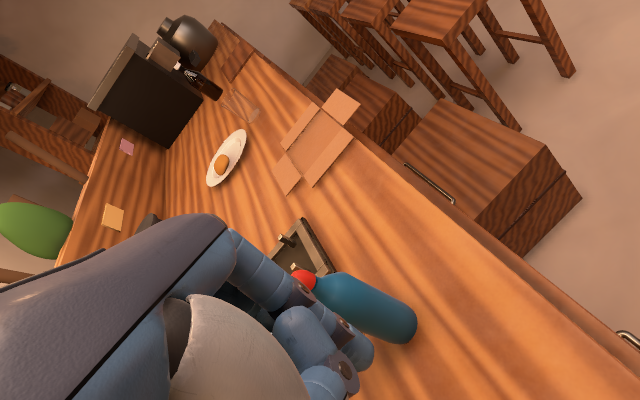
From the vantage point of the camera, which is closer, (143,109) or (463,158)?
(463,158)

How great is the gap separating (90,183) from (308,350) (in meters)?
1.431

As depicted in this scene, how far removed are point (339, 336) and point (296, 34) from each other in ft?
12.794

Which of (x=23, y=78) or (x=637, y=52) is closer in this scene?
(x=637, y=52)

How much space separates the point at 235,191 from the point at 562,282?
3.996 feet

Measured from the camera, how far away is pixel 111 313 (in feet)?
0.209

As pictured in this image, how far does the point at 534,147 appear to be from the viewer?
1.272 m

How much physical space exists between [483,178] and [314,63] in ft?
9.498

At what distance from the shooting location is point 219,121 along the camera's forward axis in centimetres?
154.3

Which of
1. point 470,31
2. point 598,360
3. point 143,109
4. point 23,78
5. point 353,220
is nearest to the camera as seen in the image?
point 598,360

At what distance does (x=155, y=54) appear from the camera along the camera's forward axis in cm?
183.7

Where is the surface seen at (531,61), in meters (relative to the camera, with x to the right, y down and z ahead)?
(1.091, -0.714, 1.953)

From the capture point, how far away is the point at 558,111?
1.716 meters

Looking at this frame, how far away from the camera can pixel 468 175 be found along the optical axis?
4.633ft

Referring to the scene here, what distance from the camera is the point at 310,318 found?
0.118 metres

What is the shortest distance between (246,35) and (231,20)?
179 mm

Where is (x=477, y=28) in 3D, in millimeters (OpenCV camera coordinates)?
(985, -1073, 2370)

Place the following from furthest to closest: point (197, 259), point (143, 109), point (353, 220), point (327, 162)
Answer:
point (143, 109) → point (327, 162) → point (353, 220) → point (197, 259)

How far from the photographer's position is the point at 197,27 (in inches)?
86.44

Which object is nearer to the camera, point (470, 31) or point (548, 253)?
point (548, 253)

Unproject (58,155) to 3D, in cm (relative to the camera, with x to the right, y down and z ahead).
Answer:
(-171.5, -29.2, 248.5)

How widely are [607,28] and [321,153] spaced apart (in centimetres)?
172.3

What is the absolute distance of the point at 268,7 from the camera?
11.360ft
